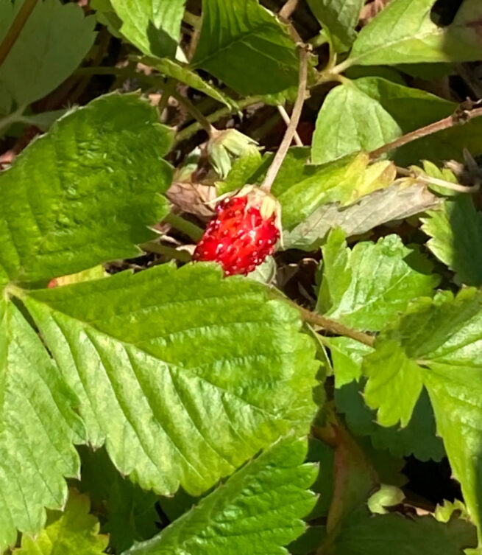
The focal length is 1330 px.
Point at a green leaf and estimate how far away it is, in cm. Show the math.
Pixel: (179, 369)
Edge pixels: (29, 309), (313, 411)
Size in pixels = sqrt((313 - 29)**2 + (411 - 309)**2) = 302 px
True size ~ 4.3 cm
Depth = focal length * true size / size in pixels = 1330 * 4.3 / 302 = 18.9 cm
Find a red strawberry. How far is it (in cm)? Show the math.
Pixel: (241, 232)
Edge pixels: (216, 261), (271, 196)
Size in pixels = sqrt((271 - 216)**2 + (261 - 196)**2) = 85 px
True size ~ 1.2 cm
Depth = focal length * true size / size in pixels = 1330 * 1.2 / 85 = 18.8 cm
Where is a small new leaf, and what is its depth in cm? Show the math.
Pixel: (371, 281)
Edge pixels: (319, 290), (436, 275)
Size in pixels = sqrt((436 - 319)**2 + (290 - 275)**2) = 118 px
True size ~ 1.9 cm
Depth = focal length * true size / size in pixels = 1330 * 1.9 / 118 = 21.4 cm
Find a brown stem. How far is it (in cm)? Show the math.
Pixel: (291, 124)
Edge pixels: (268, 191), (305, 48)
Size in pixels = sqrt((305 - 268)**2 + (191 - 48)**2) = 148 px
True size ~ 2.3 cm
Depth = focal length * true size / size in pixels = 1330 * 2.3 / 148 = 20.7 cm
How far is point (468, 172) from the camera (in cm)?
23.2
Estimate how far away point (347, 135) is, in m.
0.228
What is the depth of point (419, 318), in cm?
19.2
